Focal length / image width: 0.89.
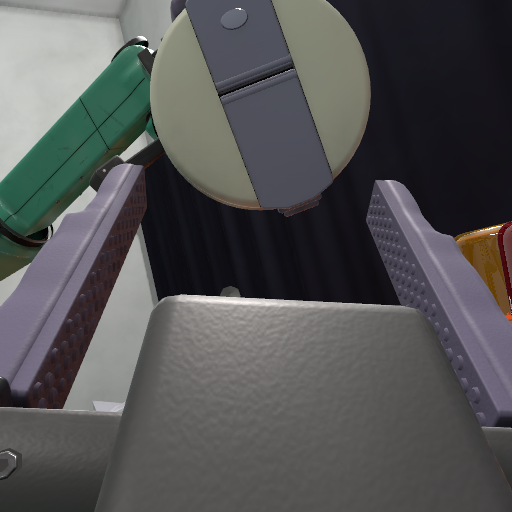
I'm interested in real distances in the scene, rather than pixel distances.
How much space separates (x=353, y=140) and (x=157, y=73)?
0.075 metres

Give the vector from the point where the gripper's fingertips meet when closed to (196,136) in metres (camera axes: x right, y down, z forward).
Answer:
(-0.023, -0.021, 0.000)

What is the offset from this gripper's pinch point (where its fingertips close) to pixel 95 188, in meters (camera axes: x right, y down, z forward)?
(-0.118, -0.026, 0.168)

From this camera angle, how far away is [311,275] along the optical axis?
128.1 cm

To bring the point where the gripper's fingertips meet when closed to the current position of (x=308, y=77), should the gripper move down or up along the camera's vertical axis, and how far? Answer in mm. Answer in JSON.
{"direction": "up", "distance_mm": 42}

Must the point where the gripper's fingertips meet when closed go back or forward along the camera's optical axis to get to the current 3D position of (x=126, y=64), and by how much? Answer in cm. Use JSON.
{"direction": "forward", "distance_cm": 21.7}

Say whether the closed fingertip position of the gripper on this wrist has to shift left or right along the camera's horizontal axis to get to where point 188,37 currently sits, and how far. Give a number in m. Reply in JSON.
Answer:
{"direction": "left", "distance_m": 0.025}

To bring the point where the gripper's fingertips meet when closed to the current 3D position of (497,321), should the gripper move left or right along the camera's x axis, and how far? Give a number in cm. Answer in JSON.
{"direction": "right", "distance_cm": 5.2}

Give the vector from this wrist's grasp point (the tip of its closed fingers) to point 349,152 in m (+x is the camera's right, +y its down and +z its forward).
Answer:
(0.033, -0.016, 0.003)

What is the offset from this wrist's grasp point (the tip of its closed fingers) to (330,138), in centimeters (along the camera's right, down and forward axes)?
(2.6, -2.1, 0.2)

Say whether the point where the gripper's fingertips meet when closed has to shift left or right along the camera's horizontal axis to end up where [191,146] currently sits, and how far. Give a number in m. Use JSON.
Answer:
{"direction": "left", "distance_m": 0.025}

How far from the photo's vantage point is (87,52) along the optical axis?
2495 mm

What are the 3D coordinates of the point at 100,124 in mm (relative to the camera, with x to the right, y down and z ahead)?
(-135, -114, 400)

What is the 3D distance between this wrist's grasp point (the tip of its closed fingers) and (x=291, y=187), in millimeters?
13

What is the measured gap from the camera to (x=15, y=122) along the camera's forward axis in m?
2.245

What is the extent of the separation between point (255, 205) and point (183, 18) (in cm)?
7.0

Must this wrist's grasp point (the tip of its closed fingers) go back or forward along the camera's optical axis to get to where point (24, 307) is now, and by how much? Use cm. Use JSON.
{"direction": "back", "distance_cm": 7.3}

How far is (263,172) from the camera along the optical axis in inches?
6.66

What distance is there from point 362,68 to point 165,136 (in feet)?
0.247

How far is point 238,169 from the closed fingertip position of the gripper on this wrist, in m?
0.012
